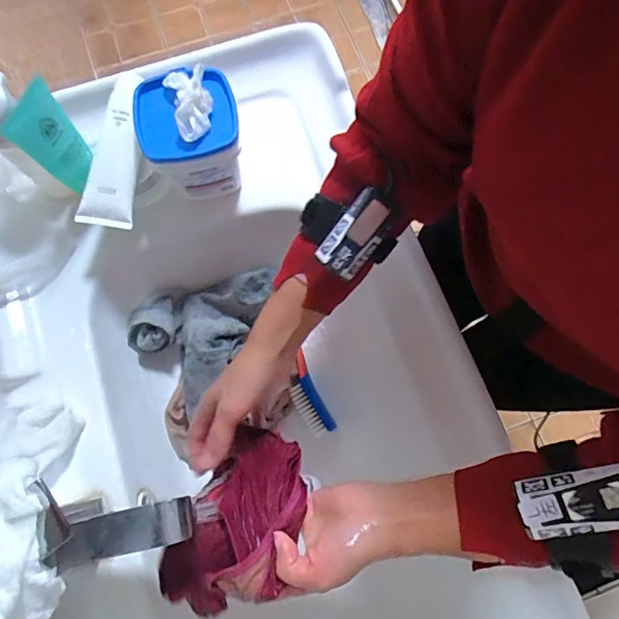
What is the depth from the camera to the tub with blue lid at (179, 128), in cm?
46.9
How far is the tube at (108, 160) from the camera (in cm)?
46.3
